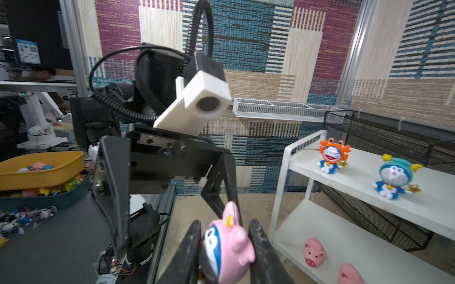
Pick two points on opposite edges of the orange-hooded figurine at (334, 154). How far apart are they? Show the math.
Physical size ≈ 4.4 cm
Opposite edges: (331, 173), (336, 143)
Size in the image = sqrt((336 - 331)^2 + (173 - 143)^2) = 30 px
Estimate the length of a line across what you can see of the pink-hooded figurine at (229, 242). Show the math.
Physical size ≈ 2.3 cm
Opposite edges: (198, 256), (247, 235)
Size in the image = sqrt((247 - 198)^2 + (256 - 235)^2) = 53 px
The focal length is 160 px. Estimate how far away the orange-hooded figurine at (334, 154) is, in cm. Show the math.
Distance = focal length * physical size / size in the image = 160 * 4.4 / 30 = 23.5 cm
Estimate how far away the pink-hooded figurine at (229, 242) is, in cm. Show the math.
Distance = focal length * physical size / size in the image = 160 * 2.3 / 53 = 6.9 cm
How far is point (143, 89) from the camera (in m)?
0.203
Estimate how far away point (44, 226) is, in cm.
51.0
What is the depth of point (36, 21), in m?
0.547
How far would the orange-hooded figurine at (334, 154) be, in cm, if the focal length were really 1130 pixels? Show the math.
Distance = focal length * physical size / size in the image = 1130 * 4.4 / 30 = 165.7 cm
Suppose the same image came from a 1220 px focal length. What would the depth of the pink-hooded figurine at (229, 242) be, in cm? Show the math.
Distance = focal length * physical size / size in the image = 1220 * 2.3 / 53 = 52.9 cm
